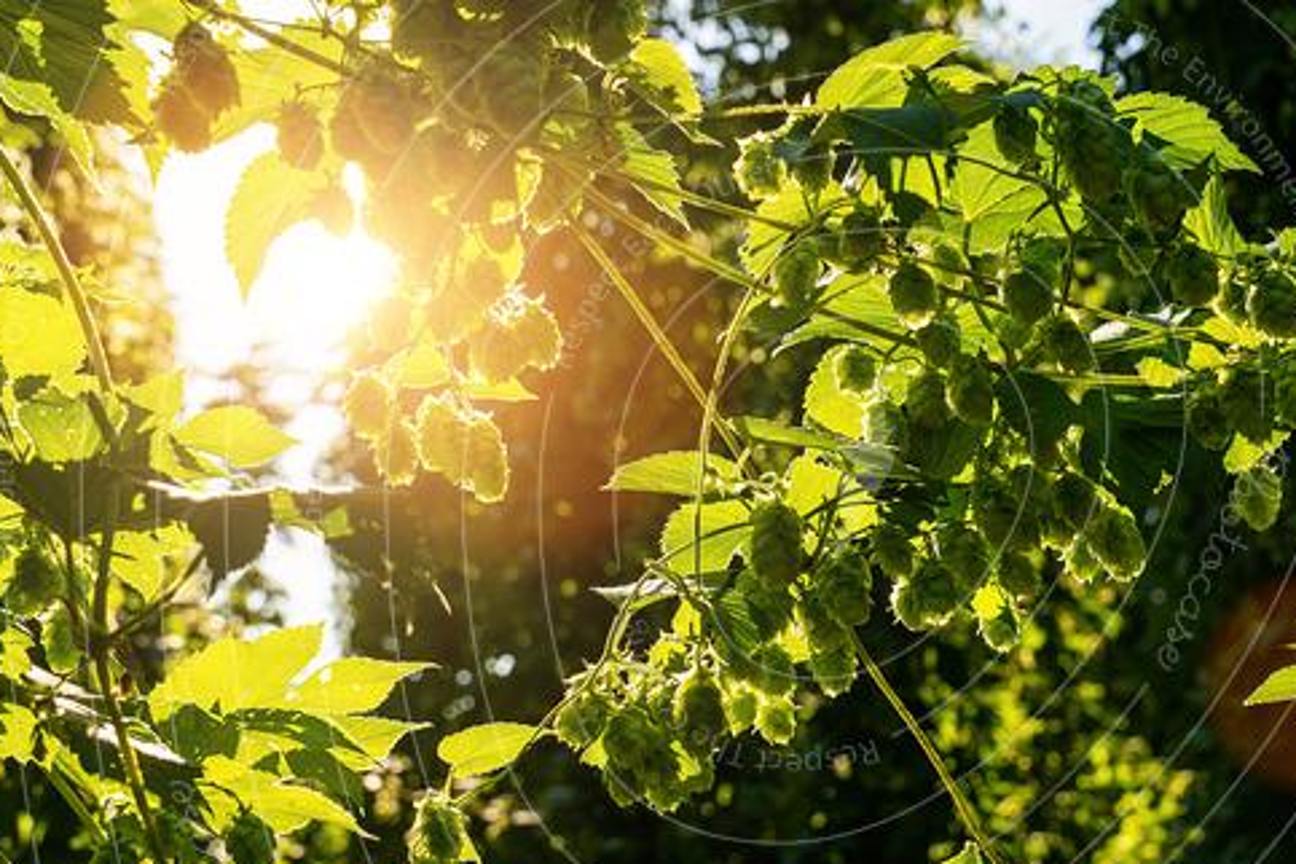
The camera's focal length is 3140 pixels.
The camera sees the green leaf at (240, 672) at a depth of 121.3 centimetres.
